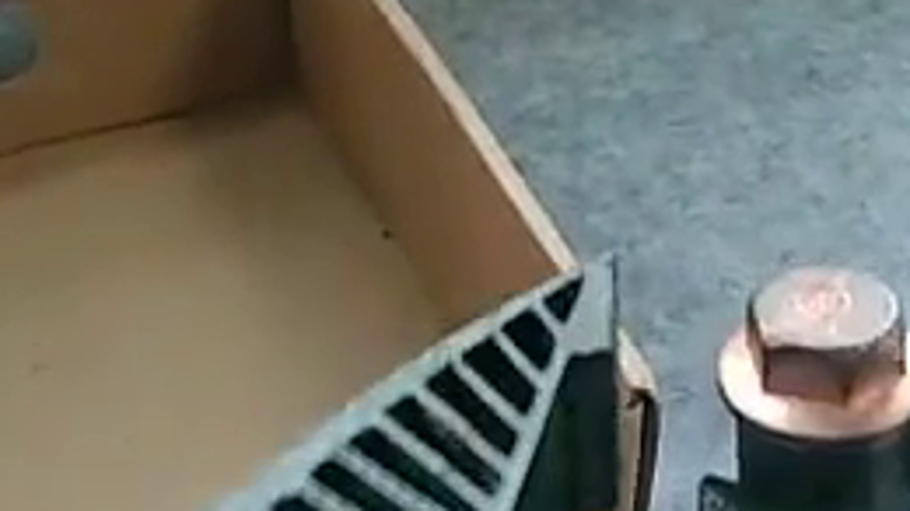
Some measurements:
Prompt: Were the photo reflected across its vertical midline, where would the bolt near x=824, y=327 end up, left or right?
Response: left

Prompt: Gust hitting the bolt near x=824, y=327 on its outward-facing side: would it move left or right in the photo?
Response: left

